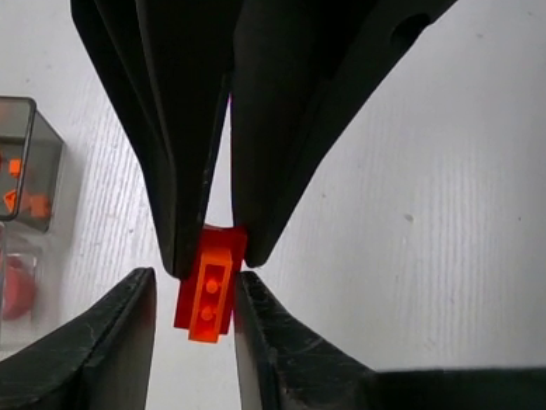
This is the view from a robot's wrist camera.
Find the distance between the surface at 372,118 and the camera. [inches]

It's roughly 16.0 in from the lens.

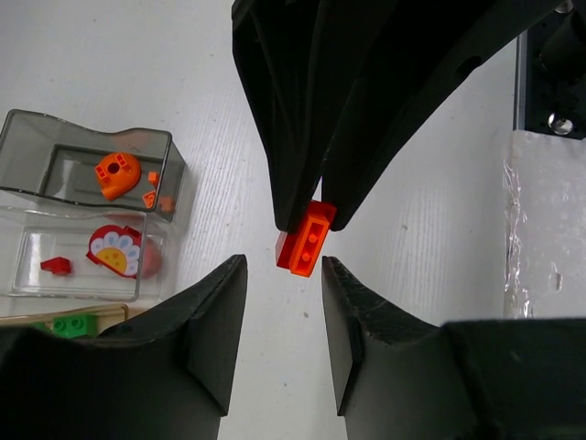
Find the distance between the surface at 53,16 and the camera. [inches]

It's roughly 17.2 in from the lens.

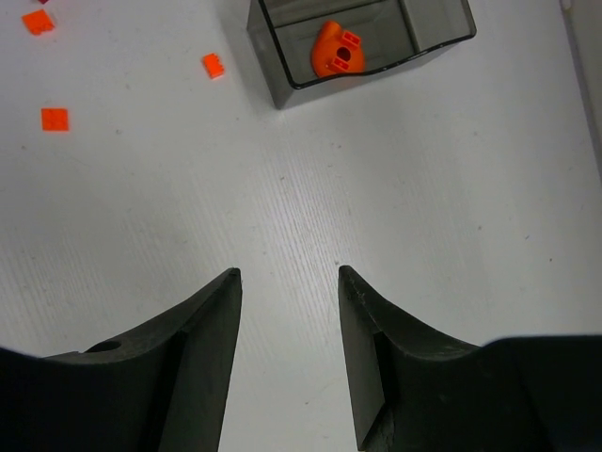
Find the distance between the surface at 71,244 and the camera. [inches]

It's roughly 10.7 in from the lens.

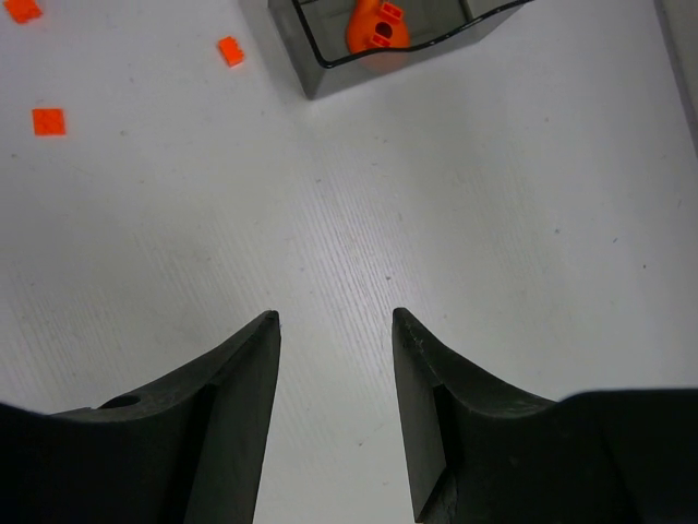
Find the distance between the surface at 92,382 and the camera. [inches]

It's roughly 10.7 in from the lens.

